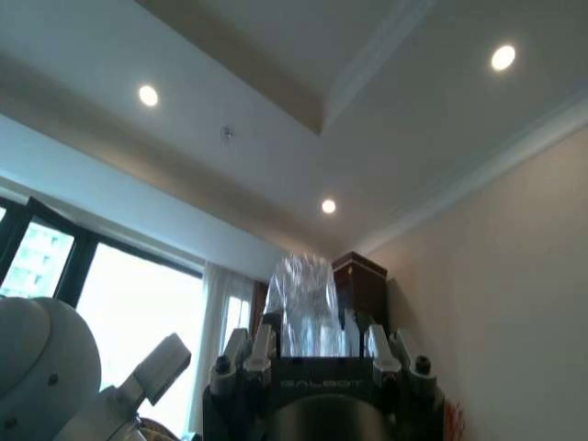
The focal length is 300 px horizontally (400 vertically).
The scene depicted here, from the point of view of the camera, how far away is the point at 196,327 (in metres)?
3.50

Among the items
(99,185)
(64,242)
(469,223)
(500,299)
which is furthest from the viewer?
(64,242)

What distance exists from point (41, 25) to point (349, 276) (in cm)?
235.3

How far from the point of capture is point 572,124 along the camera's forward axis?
5.667 feet

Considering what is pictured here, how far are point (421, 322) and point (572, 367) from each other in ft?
2.91

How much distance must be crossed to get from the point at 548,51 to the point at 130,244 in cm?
380.4

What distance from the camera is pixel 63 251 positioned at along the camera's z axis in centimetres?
296.9

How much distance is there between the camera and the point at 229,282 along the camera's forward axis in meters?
3.83

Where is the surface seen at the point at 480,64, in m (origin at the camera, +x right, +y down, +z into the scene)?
(1.056, -0.691, 1.708)

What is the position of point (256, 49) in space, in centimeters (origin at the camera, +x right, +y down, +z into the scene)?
(-25.3, -83.2, 188.3)

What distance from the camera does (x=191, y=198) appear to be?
2577 millimetres

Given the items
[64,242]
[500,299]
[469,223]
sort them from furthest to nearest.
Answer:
[64,242]
[469,223]
[500,299]

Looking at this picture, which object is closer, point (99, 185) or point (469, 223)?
point (469, 223)

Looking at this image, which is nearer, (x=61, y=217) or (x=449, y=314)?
(x=449, y=314)

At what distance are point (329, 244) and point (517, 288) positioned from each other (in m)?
1.83

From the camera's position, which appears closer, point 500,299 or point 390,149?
point 500,299

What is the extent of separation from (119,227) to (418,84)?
10.115 feet

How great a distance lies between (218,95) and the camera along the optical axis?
2.00 metres

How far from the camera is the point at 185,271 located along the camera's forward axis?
3687mm

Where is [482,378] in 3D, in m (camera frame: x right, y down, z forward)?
(1.118, 0.691, 1.780)

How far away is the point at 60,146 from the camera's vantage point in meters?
2.15

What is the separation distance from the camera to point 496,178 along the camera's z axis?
6.662 feet

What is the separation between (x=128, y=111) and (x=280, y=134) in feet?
3.69
